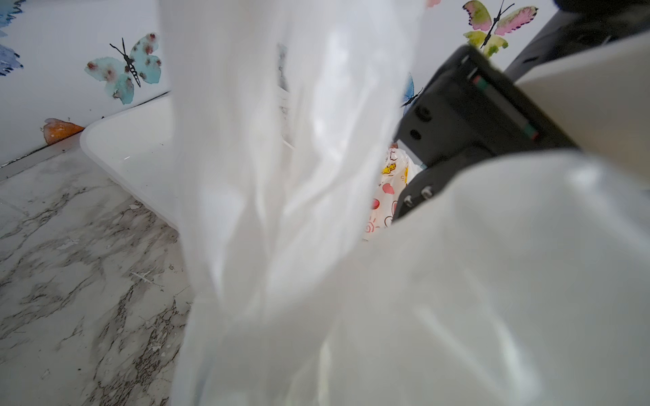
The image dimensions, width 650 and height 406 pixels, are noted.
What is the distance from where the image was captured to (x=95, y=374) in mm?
252

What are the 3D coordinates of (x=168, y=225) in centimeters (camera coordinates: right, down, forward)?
(-25.4, 2.8, 36.3)

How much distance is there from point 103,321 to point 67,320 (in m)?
0.034

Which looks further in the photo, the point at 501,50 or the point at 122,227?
the point at 501,50

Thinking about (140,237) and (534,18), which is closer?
(140,237)

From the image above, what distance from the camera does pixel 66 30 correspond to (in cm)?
33.4

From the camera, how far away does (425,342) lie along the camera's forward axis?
0.084 metres

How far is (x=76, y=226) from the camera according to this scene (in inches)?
12.54

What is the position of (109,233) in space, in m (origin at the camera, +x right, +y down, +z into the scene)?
(-0.315, 0.036, 0.328)

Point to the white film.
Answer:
(281, 210)

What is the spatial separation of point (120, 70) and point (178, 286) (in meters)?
0.397

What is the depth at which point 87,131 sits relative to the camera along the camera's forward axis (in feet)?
1.053

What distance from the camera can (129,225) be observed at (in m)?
0.342

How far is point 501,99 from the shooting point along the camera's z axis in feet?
0.284

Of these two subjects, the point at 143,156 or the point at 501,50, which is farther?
the point at 501,50

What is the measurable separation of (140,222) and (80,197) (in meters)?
0.089

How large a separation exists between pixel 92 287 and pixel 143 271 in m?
0.052

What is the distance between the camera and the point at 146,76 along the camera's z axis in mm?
471
